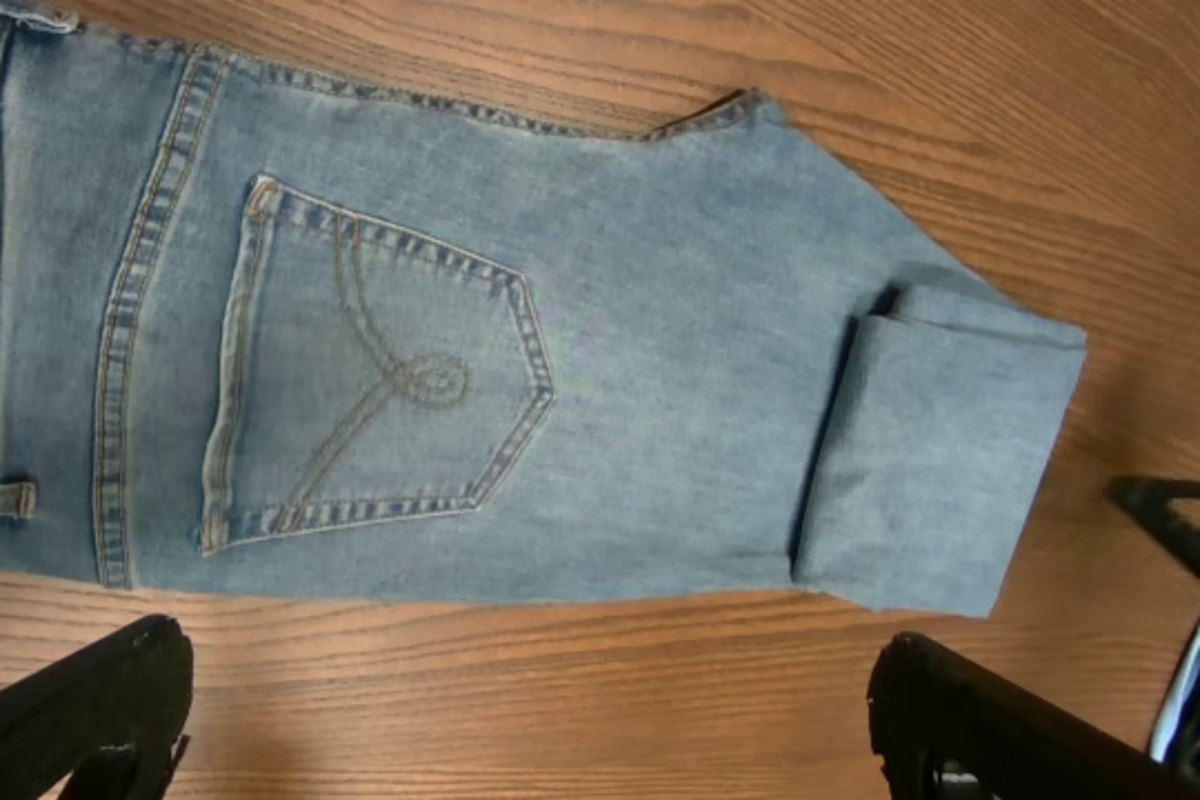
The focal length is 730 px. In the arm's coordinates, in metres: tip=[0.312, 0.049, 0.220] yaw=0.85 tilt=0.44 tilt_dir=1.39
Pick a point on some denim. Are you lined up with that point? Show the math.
Denim: pixel (327, 336)
Going straight down, the gripper lands at: (330, 362)
Gap right in the picture ≈ -0.001 m
Gap up in the picture ≈ 0.011 m
Picture right, in the arm's axes = (cos(yaw), sin(yaw)) = (cos(0.85), sin(0.85)) = (0.660, 0.751)
Picture up, in the arm's axes = (-sin(yaw), cos(yaw)) = (-0.751, 0.660)
Move = gap right * picture right + gap up * picture up = -0.001 * (0.660, 0.751) + 0.011 * (-0.751, 0.660) = (-0.009, 0.007) m
Goal = tip + move = (0.312, 0.049) + (-0.009, 0.007) = (0.303, 0.056) m
Length of the move = sqrt((-0.009)^2 + 0.007^2) = 0.011 m
Lined up (within 0.02 m)? 0.011 < 0.02, so yes
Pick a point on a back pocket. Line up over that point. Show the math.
Back pocket: pixel (387, 378)
Going straight down, the gripper lands at: (330, 362)
Gap right in the picture ≈ 0.023 m
Gap up in the picture ≈ -0.008 m
Picture right, in the arm's axes = (cos(yaw), sin(yaw)) = (cos(0.85), sin(0.85)) = (0.660, 0.751)
Picture up, in the arm's axes = (-sin(yaw), cos(yaw)) = (-0.751, 0.660)
Move = gap right * picture right + gap up * picture up = 0.023 * (0.660, 0.751) + (-0.008) * (-0.751, 0.660) = (0.021, 0.012) m
Goal = tip + move = (0.312, 0.049) + (0.021, 0.012) = (0.333, 0.061) m
Length of the move = sqrt(0.021^2 + 0.012^2) = 0.024 m
Already lined up (within 0.02 m)? 0.024 >= 0.02, so no
